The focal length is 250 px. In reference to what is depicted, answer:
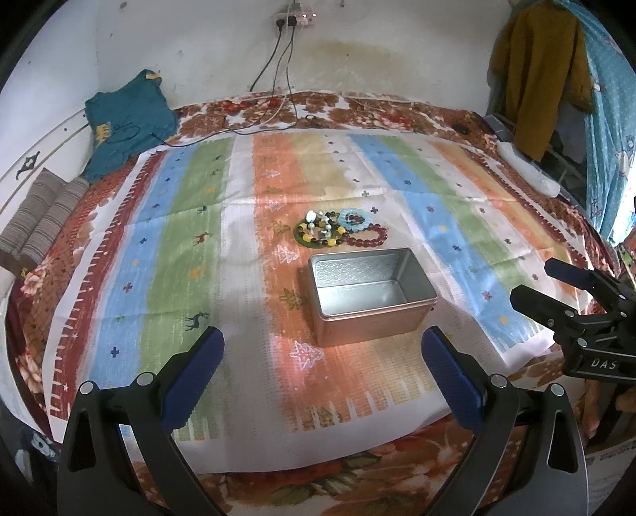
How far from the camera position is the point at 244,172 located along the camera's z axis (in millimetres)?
540

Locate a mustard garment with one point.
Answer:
(536, 75)

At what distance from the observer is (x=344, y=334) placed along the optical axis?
0.27 meters

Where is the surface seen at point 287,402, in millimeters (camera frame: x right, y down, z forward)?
(-37, 150, 227)

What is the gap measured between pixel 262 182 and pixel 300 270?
0.26 metres

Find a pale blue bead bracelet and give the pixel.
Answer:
(355, 219)

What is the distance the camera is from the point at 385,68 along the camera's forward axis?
87.1 centimetres

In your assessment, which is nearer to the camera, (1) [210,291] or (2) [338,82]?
(1) [210,291]

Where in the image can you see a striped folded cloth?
(35, 222)

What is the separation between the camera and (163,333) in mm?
265

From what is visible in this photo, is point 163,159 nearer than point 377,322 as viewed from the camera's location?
No

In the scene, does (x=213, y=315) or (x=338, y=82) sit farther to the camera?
(x=338, y=82)

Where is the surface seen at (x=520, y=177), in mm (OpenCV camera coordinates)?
(888, -381, 782)

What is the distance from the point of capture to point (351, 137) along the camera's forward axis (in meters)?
0.74

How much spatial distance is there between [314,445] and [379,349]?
14.2 cm

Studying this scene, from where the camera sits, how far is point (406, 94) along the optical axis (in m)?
0.98

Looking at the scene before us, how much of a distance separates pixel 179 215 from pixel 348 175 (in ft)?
1.29

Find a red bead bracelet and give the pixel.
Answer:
(367, 237)

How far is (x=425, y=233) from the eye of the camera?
0.45m

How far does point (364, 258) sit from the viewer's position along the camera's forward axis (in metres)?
0.32

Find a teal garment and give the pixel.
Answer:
(123, 123)

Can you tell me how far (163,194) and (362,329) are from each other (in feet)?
1.71

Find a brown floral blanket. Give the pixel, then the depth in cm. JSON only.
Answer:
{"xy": [357, 106], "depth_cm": 90.8}
